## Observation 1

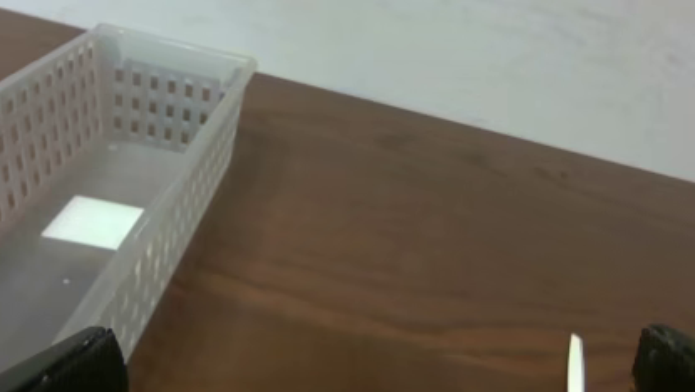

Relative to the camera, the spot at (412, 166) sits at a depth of 51 centimetres.
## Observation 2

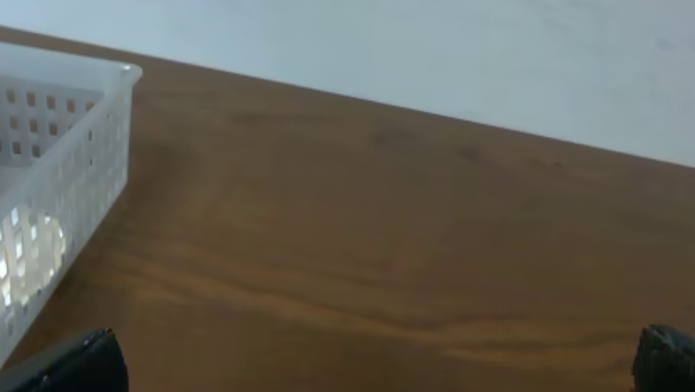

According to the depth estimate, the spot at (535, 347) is 34 centimetres from the camera.
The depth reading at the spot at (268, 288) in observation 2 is 35 centimetres.
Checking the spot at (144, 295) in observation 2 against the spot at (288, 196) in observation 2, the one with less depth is the spot at (144, 295) in observation 2.
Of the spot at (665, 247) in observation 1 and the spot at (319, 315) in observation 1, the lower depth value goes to the spot at (319, 315) in observation 1.
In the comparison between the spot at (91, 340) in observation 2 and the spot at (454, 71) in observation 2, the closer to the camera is the spot at (91, 340) in observation 2.
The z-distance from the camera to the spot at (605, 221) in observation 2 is 48 centimetres.
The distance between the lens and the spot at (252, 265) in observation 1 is 36 centimetres.
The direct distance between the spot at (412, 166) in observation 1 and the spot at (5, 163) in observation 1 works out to 32 centimetres.
